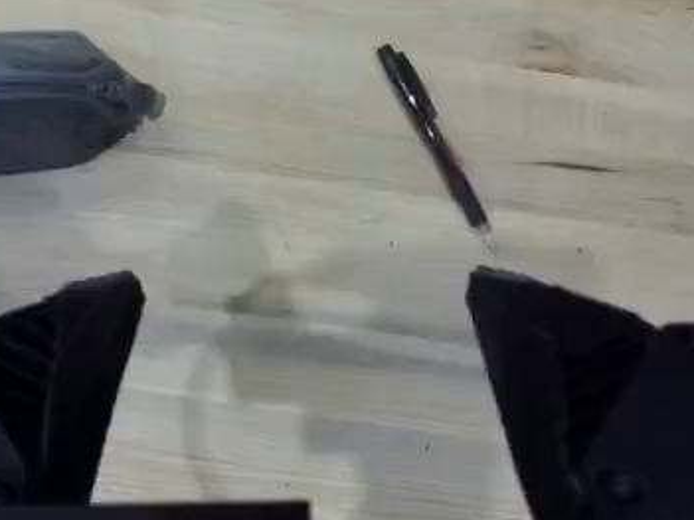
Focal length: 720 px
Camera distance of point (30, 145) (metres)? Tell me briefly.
From the lens, point (30, 145) is about 0.396m away.
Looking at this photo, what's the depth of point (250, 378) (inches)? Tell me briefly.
Looking through the camera, point (250, 378) is about 17.6in away.
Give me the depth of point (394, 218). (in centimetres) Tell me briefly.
Measured from the camera, point (394, 218) is 45.7cm away.
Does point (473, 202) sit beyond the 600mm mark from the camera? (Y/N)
N.
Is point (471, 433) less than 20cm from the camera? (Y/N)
N.
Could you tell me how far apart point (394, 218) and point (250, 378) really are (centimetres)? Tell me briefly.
The segment joining point (394, 218) and point (250, 378) has a length of 13.5cm.
